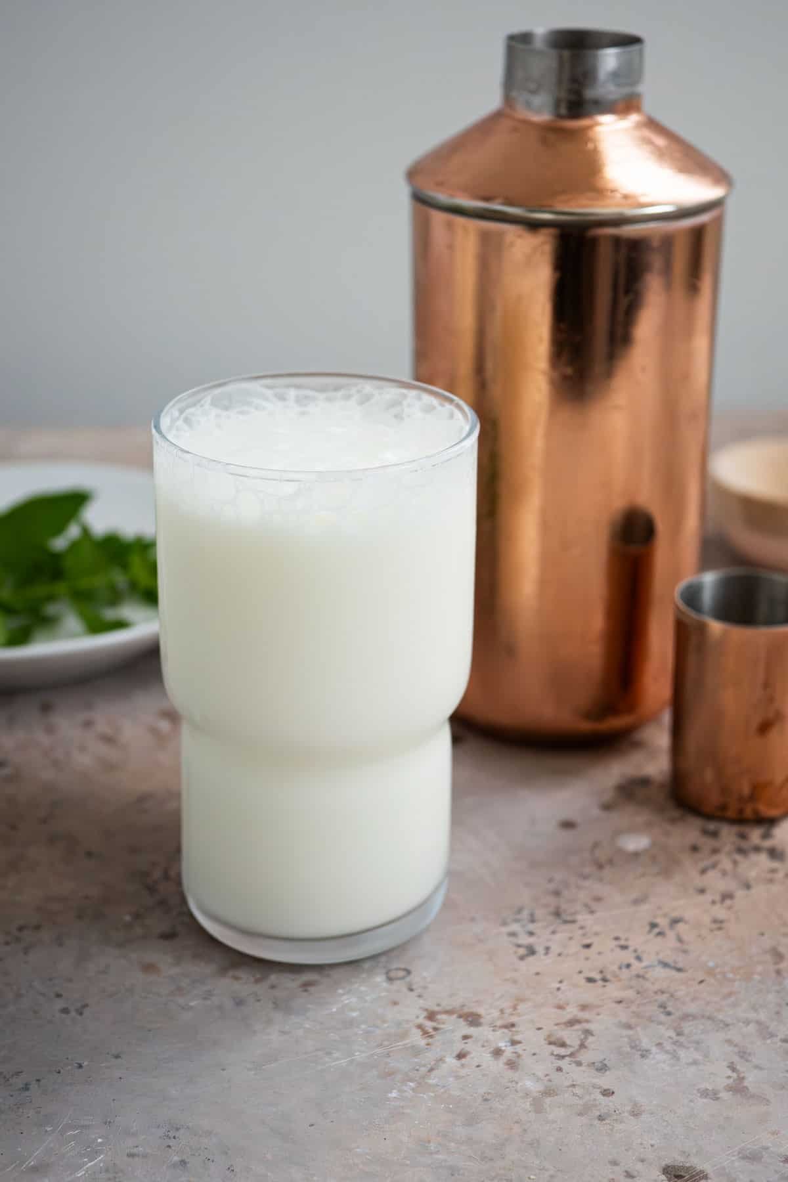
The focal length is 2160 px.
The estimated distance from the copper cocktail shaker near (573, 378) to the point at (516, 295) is 2.8 cm.
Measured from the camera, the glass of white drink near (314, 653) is 51.2 cm away.
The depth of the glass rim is 49.7 cm.
